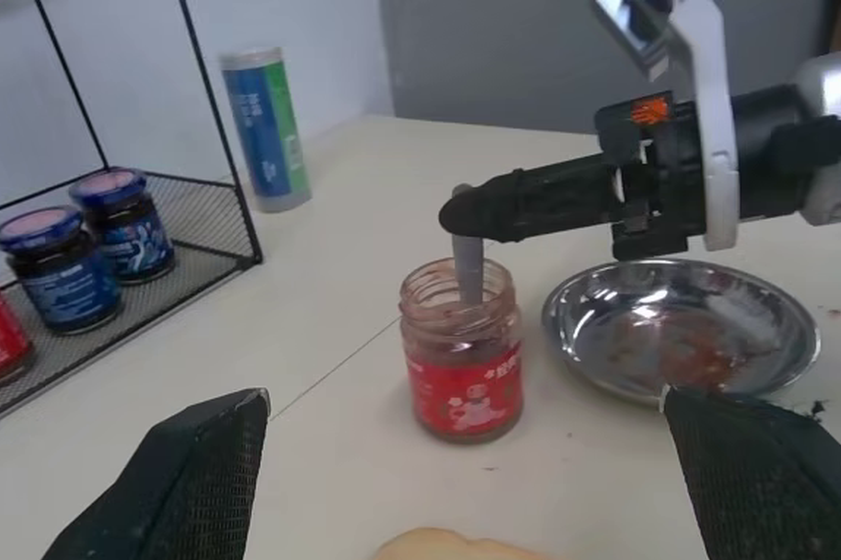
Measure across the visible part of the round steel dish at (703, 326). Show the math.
Real size ≈ 13.5 cm
Edge pixels: (550, 341), (811, 317)
Apparent size = sqrt((811 - 550)^2 + (341 - 317)^2) = 262 px
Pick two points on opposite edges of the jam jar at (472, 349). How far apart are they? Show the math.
Real size ≈ 5.3 cm
Edge pixels: (406, 352), (520, 348)
Apparent size = sqrt((520 - 406)^2 + (352 - 348)^2) = 114 px
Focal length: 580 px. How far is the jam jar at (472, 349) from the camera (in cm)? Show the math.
Distance from the camera = focal length * real size / apparent size = 580 * 5.3 / 114 = 27.0 cm
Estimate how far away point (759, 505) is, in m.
0.07
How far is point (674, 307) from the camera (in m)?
0.35
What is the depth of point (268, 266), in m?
0.49
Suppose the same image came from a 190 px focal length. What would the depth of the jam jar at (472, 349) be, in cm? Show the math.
Distance from the camera = focal length * real size / apparent size = 190 * 5.3 / 114 = 8.8 cm
